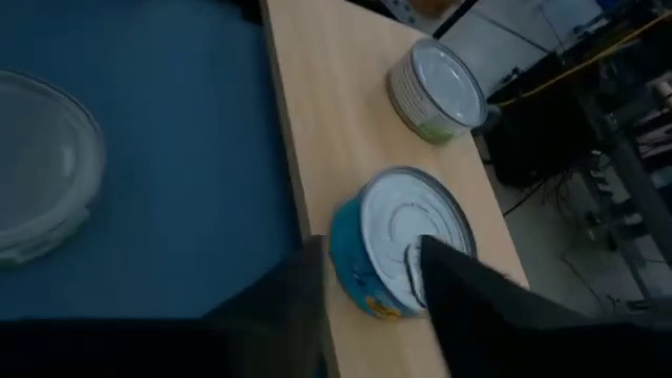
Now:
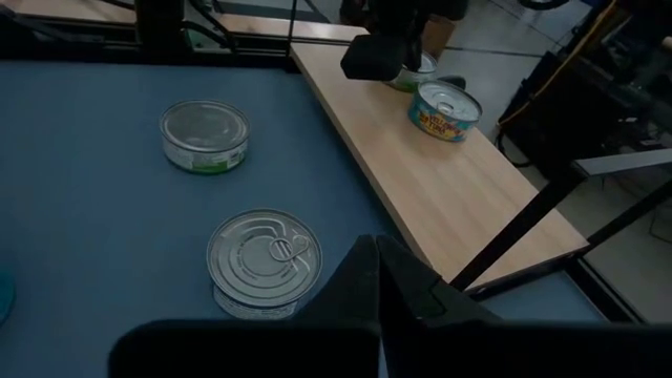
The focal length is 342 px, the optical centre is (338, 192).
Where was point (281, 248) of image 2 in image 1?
out of view
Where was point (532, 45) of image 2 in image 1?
[535, 32]
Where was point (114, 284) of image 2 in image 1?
out of view
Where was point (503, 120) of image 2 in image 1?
hidden
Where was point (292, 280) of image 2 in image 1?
out of view
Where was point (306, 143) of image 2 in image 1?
[234, 195]
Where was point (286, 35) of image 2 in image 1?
out of view
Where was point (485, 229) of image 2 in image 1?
out of view
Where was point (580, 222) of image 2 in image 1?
[512, 232]
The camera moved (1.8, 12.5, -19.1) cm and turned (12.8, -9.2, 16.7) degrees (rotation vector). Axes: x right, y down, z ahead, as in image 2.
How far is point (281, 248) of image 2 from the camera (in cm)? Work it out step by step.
Same point in image 1: out of view, so can't triangulate
Estimated depth: about 26.6 cm
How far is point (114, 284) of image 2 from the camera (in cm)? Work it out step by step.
Same point in image 1: out of view, so can't triangulate
Estimated depth: about 24.4 cm
